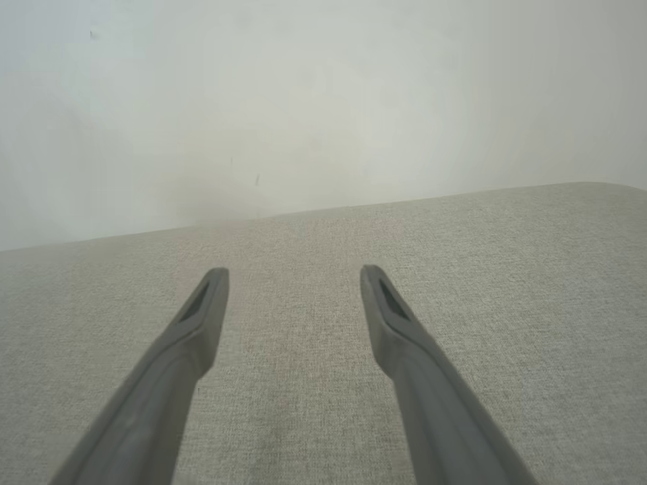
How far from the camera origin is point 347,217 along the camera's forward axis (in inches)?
14.42

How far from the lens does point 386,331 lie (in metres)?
0.08

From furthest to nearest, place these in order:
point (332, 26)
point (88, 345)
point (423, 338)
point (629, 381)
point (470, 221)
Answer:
point (332, 26)
point (470, 221)
point (88, 345)
point (629, 381)
point (423, 338)

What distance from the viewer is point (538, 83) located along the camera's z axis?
482mm

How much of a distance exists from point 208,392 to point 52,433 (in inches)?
3.50

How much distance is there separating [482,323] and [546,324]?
3.6cm

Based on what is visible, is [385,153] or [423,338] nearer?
[423,338]

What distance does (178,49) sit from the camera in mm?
474

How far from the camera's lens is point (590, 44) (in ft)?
1.50

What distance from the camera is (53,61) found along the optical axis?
0.48 meters

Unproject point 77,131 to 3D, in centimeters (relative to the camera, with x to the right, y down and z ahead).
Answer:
(-40.2, -18.3, 52.5)

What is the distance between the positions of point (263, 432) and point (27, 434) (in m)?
0.14

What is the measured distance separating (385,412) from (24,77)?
690mm

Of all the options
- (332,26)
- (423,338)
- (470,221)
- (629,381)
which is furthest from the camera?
(332,26)

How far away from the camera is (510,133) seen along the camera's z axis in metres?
0.51

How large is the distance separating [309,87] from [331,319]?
15.49 inches

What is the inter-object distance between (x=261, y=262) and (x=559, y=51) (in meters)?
0.50

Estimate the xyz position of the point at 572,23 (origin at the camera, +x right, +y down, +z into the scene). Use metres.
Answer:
(0.330, -0.289, 0.450)

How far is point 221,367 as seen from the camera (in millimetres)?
189

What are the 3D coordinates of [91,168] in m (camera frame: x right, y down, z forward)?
(-0.398, -0.129, 0.550)

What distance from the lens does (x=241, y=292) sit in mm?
254

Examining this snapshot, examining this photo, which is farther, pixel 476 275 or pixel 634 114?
pixel 634 114
